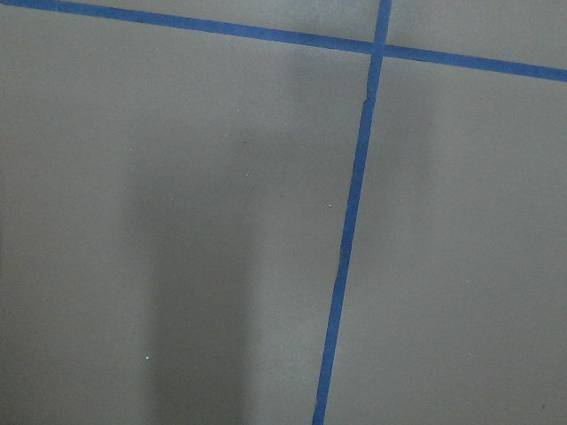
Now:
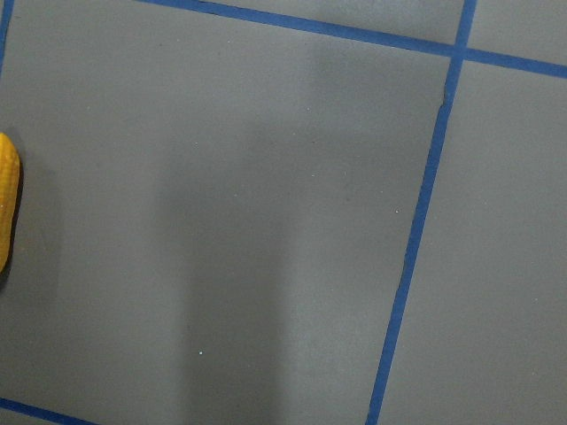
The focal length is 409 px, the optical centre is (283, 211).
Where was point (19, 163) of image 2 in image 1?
out of view
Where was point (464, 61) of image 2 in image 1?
[384, 57]
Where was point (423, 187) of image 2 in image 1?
[353, 180]
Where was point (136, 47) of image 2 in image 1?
[65, 57]
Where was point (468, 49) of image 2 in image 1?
[386, 45]
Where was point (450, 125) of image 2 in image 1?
[375, 119]
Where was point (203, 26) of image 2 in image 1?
[130, 34]
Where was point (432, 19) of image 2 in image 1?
[351, 19]
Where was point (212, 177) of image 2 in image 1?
[147, 182]
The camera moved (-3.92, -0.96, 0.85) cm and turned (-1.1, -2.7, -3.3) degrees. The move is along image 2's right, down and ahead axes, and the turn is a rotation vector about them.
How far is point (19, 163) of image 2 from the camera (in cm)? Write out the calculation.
Match in image 1: out of view, so can't triangulate
Depth ≈ 36.8 cm
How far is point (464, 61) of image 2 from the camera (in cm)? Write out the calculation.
Match in image 1: (384, 57)
Lens distortion: small
With the camera's turn undone = (384, 57) rotated by (1.1, 2.7, 3.3) degrees = (415, 53)
Shift in x = 415 - 464 = -49 px
Pixels from centre = 415 - 283 = 132 px
Depth = (focal length * move right - pixels from centre * move ahead) / shift = (409 * (-3.92) - 132 * 0.85) / (-49) = (-1603.28 - 112.2) / (-49) = -1715.48 / (-49) = 35.0 cm
